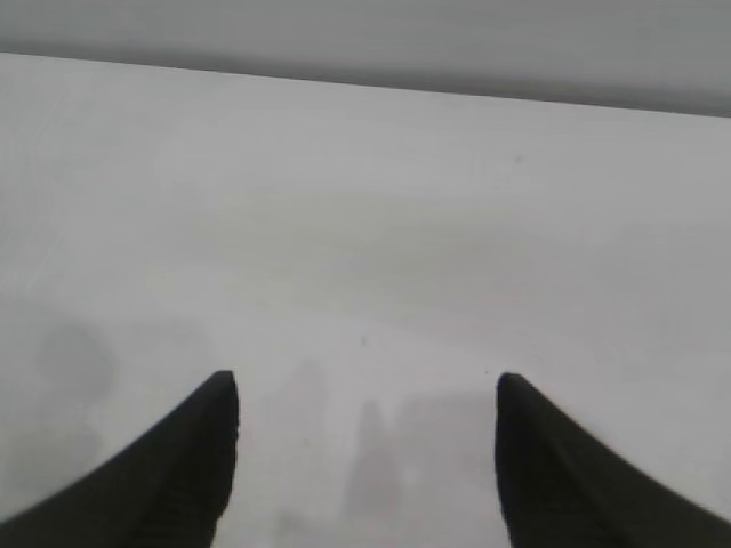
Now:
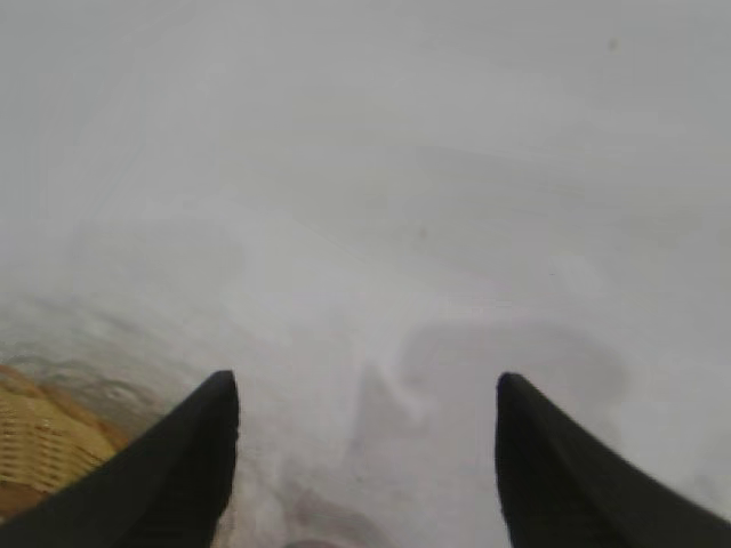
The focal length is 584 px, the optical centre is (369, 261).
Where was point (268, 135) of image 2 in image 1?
[213, 258]
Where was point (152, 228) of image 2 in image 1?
[101, 358]
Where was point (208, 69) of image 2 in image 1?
[153, 199]
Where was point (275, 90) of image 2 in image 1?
[218, 215]
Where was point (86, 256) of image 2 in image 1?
[35, 391]
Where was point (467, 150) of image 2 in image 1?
[399, 259]
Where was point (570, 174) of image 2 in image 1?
[493, 275]
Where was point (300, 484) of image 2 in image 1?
out of view
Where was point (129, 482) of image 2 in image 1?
on the gripper
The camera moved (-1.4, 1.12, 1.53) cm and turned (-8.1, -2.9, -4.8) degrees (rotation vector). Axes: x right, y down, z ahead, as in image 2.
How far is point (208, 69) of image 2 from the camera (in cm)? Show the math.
Same point in image 1: (153, 199)
Lens distortion: small
With the camera's turn undone = (153, 199) rotated by (8.1, 2.9, 4.8) degrees = (190, 99)
Shift in y = 99 - 69 = 30 px
Pixels from centre = 99 - 261 = -162 px
Depth = (focal length · move down - pixels from centre · move ahead) / shift = (584 · 1.12 - (-162) · 1.53) / 30 = (654.08 - (-247.86)) / 30 = 901.94 / 30 = 30.1 cm
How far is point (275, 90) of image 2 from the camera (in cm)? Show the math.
Same point in image 1: (218, 215)
Lens distortion: small
With the camera's turn undone = (218, 215) rotated by (8.1, 2.9, 4.8) degrees = (254, 120)
Shift in y = 120 - 90 = 30 px
Pixels from centre = 120 - 261 = -141 px
Depth = (focal length · move down - pixels from centre · move ahead) / shift = (584 · 1.12 - (-141) · 1.53) / 30 = (654.08 - (-215.73)) / 30 = 869.81 / 30 = 29.0 cm
